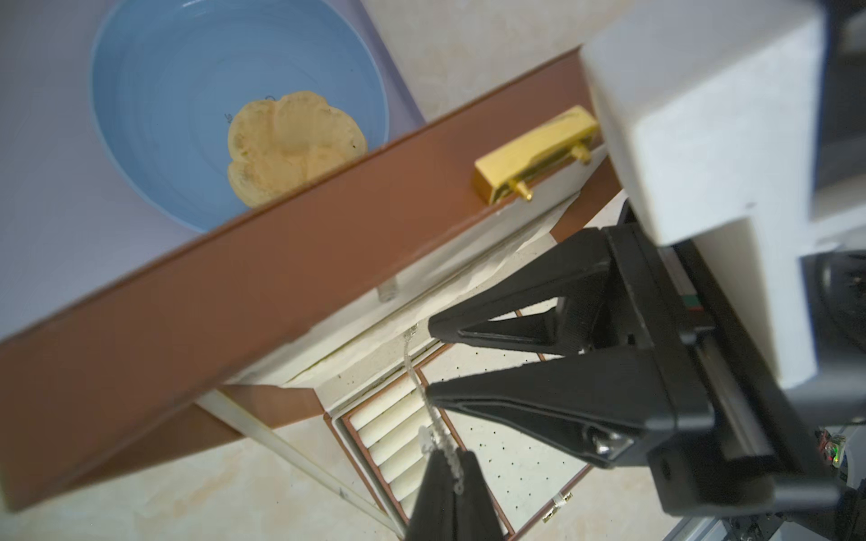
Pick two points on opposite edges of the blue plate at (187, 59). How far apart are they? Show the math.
True size ~ 18.8 cm
Opposite edges: (105, 145), (348, 24)
Apparent size = sqrt((348 - 105)**2 + (145 - 24)**2) = 271 px
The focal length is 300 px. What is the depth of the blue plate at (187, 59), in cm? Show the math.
Depth = focal length * true size / apparent size = 300 * 18.8 / 271 = 20.8 cm
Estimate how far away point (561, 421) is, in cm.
9.5
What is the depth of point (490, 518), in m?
0.06
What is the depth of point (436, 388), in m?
0.10
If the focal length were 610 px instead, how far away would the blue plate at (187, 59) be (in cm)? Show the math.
Depth = focal length * true size / apparent size = 610 * 18.8 / 271 = 42.3 cm
